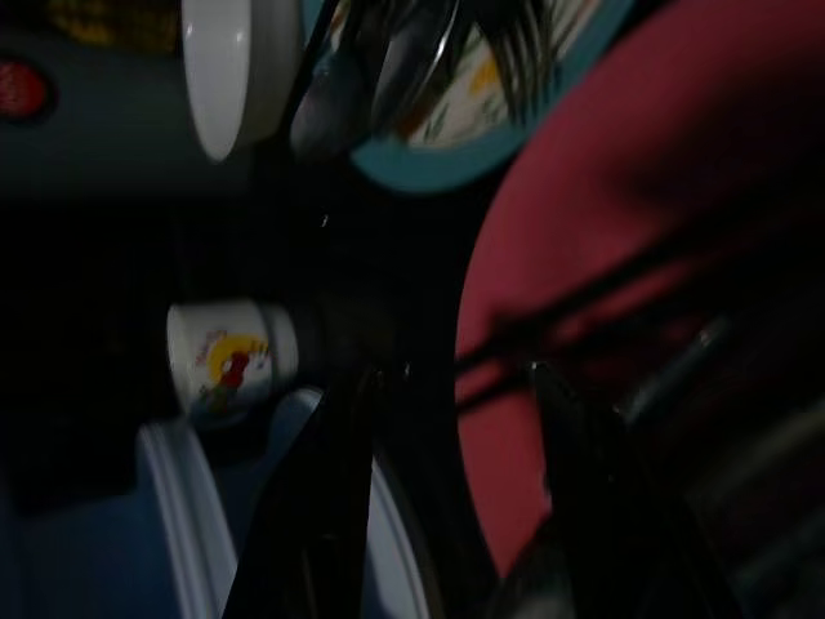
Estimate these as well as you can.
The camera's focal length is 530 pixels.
(1) Would a gripper entering from the right border of the photo reach the white cup sooner than one entering from the left border?
Solution: No
(2) If the camera were level and pointing due north, would the white cup be toward the east or west?
Solution: West
